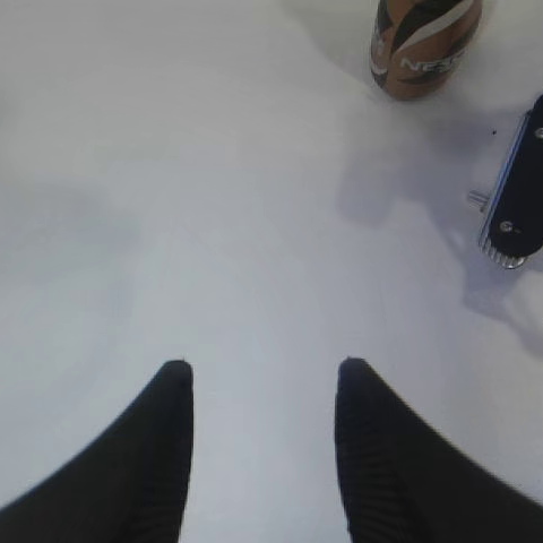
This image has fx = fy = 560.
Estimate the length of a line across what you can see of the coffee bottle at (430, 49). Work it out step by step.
Real size: about 5.7 cm
Edge pixels: (371, 49), (465, 49)
Size in the image = 465 - 371 = 94 px
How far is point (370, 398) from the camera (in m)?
0.099
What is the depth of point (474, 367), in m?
0.367
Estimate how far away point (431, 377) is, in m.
0.370
